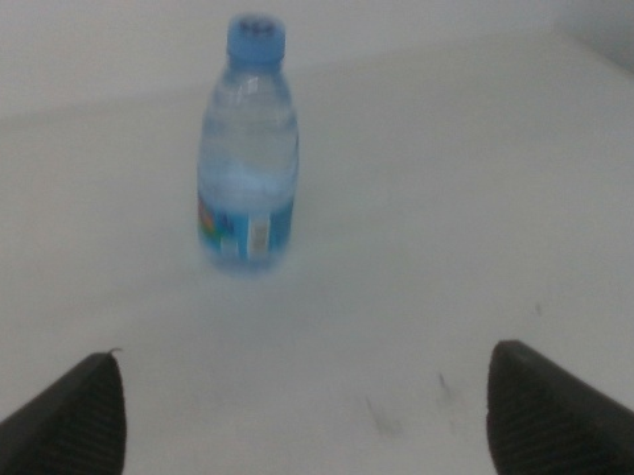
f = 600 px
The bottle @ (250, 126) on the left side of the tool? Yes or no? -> Yes
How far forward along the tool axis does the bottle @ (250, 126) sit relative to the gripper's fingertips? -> Around 0.232 m forward.
